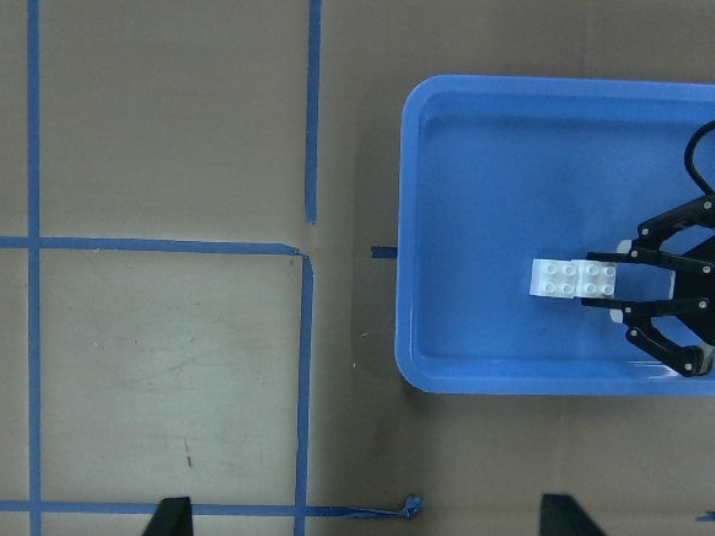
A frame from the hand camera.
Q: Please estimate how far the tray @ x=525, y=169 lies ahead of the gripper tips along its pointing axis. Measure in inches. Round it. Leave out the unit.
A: 14
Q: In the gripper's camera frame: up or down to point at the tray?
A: up
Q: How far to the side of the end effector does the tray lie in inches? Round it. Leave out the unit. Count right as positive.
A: 6
